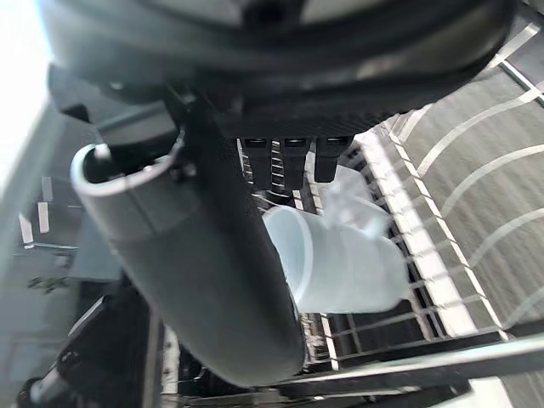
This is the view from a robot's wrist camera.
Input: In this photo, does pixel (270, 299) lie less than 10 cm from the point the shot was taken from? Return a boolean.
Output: true
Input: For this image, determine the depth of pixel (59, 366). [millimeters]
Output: It's 171 mm away.
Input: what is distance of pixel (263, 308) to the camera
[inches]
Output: 2.7 in.
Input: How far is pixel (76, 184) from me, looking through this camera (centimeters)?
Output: Pixel (76, 184) sits about 4.6 cm away.
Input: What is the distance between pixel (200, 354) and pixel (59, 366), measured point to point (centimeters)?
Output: Best guess: 17.5 cm.
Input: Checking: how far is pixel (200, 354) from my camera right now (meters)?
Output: It's 0.070 m away.
